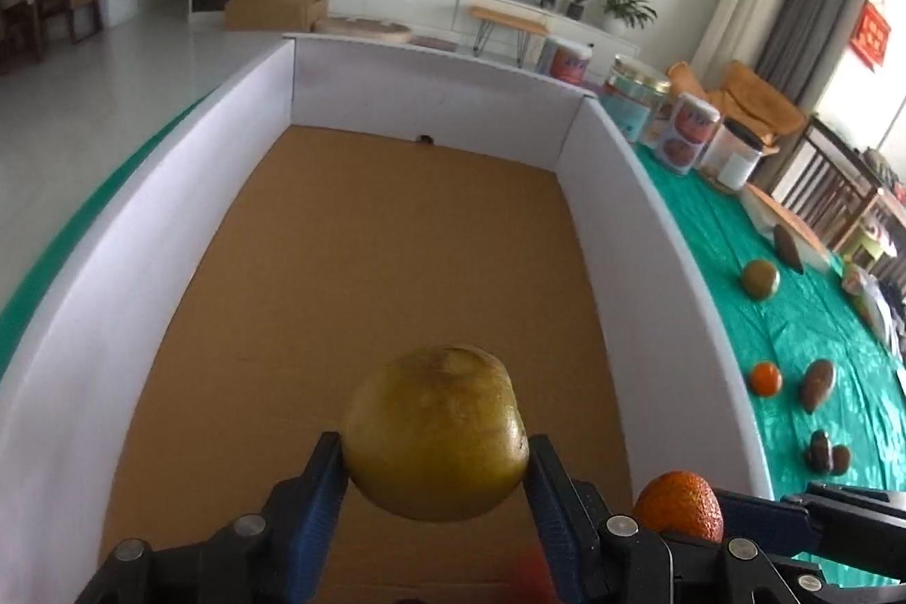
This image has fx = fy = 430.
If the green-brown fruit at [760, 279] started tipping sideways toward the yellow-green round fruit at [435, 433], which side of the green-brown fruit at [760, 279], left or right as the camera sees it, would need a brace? left
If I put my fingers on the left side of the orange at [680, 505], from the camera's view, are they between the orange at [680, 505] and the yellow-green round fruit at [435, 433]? yes
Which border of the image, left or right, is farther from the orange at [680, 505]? left
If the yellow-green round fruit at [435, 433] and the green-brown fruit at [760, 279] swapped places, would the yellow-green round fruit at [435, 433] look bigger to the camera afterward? no
